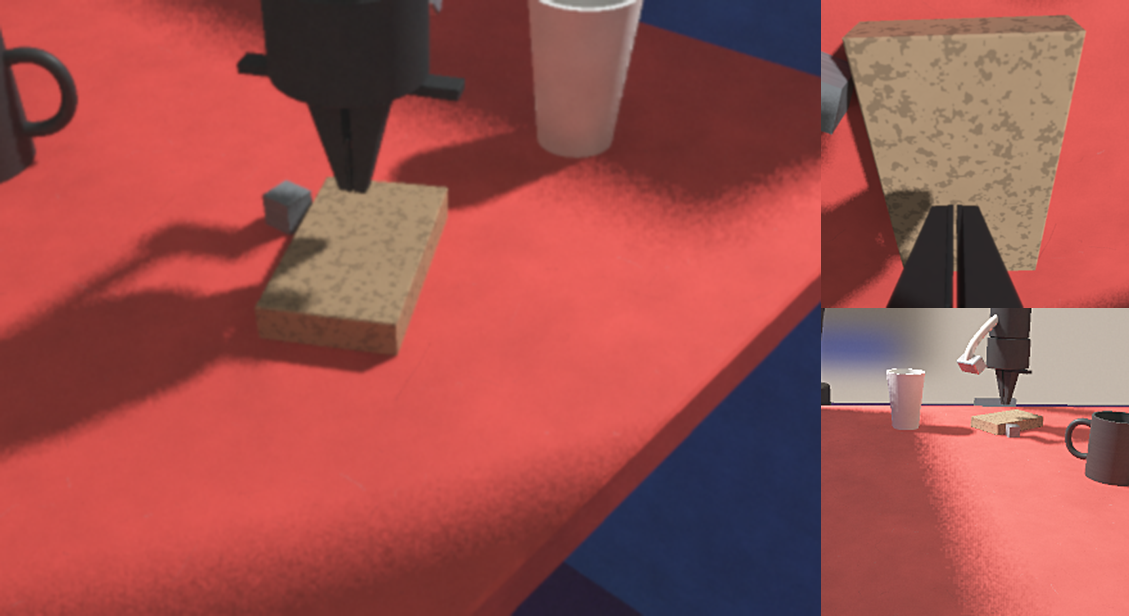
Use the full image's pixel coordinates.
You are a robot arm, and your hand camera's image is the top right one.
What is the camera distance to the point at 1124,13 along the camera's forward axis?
0.341ft

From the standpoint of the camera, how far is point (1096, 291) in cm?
21.6

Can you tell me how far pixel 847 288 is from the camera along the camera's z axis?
20.9 centimetres

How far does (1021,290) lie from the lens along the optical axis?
214 millimetres

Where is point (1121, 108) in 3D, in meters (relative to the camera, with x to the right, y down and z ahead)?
(0.059, -0.019, 0.126)

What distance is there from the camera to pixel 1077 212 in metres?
0.165

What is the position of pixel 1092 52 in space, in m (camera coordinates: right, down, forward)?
(0.043, -0.037, 0.112)

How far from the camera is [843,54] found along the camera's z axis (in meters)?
0.109

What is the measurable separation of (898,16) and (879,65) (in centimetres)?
2.3

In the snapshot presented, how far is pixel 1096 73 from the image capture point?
4.58 inches

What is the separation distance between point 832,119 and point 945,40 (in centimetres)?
4.9

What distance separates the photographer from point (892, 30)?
9.2 cm

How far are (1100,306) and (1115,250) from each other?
72 millimetres

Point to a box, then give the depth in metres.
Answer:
[967,119], 0.103 metres
